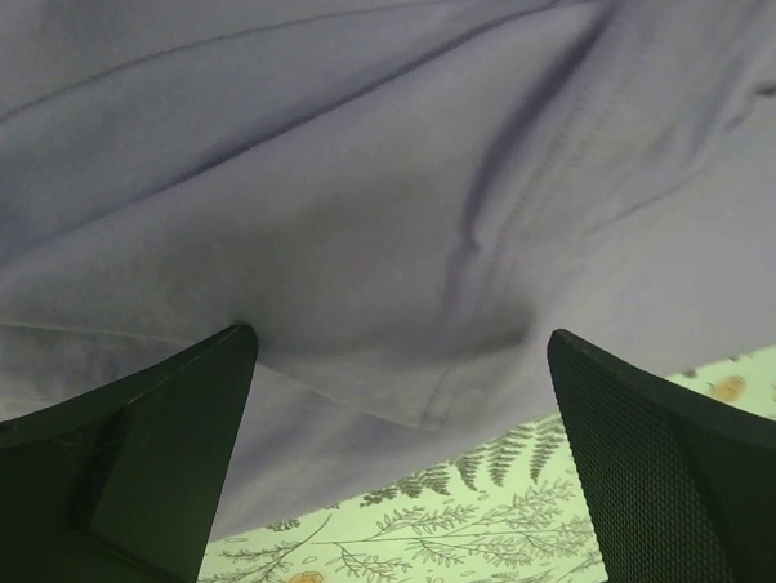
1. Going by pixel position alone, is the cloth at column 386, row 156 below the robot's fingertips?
No.
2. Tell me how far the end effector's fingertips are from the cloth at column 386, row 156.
About 5 cm.
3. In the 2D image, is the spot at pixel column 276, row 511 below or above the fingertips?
Below.
